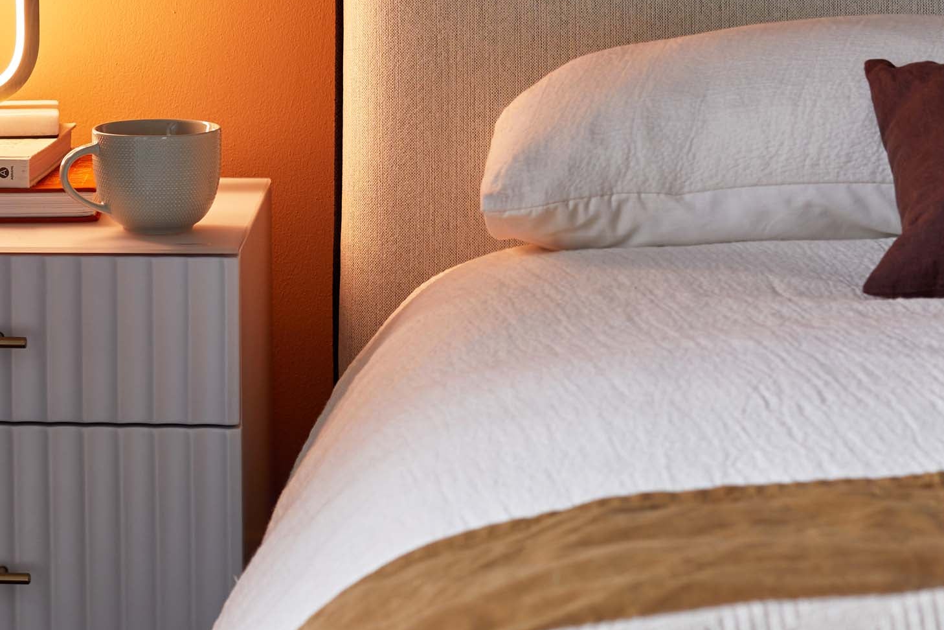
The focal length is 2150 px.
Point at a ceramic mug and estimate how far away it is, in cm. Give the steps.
Location: (152, 172)
Opposite edges: (61, 174), (217, 171)
Span in pixels = √((217 − 61)² + (174 − 171)²) = 156 px
Actual span ≈ 13.2 cm
Distance from the camera = focal length × actual span ÷ span in pixels = 2150 × 13.2 ÷ 156 = 181.9 cm
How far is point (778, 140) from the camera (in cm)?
174.6
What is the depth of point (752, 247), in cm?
175.8
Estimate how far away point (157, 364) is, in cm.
179.8
